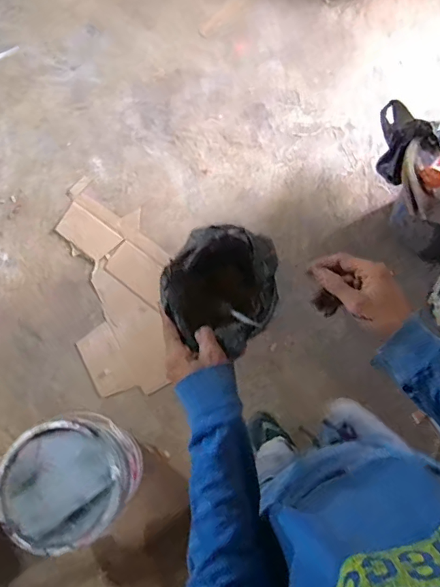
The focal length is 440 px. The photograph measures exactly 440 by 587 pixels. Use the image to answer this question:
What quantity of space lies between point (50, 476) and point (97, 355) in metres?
0.487

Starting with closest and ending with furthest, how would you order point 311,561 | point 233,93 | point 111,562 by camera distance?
point 311,561 < point 111,562 < point 233,93

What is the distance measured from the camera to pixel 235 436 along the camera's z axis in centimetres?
43.0

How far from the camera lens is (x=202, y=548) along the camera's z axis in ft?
1.305

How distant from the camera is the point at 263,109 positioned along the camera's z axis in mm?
1774

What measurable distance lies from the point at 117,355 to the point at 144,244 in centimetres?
41.6

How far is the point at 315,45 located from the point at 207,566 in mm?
1965

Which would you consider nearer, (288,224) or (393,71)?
(288,224)

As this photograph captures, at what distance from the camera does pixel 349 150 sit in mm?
1728

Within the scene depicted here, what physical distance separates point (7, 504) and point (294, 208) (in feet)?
4.196

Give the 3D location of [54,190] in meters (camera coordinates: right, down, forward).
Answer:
(-0.636, -0.397, 1.703)

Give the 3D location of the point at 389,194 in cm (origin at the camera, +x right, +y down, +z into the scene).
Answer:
(63.9, -37.3, 166.3)

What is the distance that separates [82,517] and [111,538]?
0.394m

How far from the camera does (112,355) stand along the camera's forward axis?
5.004ft

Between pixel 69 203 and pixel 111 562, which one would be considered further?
pixel 69 203

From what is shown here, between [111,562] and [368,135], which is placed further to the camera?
[368,135]

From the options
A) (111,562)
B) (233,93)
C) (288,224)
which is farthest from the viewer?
(233,93)

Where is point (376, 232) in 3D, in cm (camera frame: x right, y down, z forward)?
(56.5, -22.0, 159.8)

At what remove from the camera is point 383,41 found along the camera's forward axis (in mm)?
1860

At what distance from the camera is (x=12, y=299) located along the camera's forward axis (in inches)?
62.81

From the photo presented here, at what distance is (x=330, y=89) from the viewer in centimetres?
177.5

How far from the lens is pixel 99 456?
43.08 inches

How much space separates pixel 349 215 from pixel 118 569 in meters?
1.411
